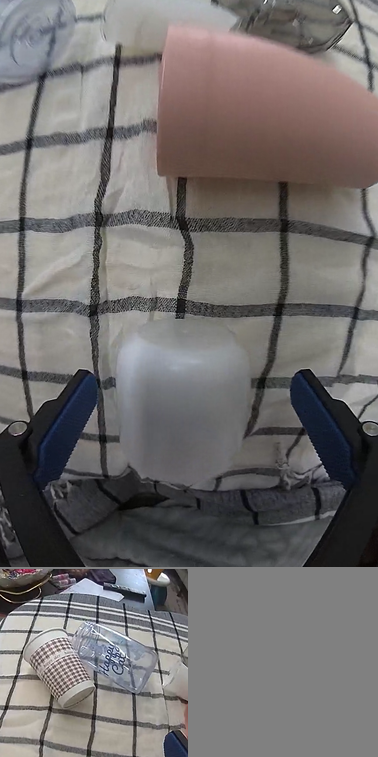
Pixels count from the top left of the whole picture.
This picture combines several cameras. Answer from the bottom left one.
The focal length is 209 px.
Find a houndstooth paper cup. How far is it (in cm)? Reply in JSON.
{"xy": [58, 666], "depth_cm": 25.6}
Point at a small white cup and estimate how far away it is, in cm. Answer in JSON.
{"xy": [184, 680], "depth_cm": 29.1}
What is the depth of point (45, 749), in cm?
24.0
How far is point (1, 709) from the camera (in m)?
0.269
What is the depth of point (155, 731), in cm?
27.7
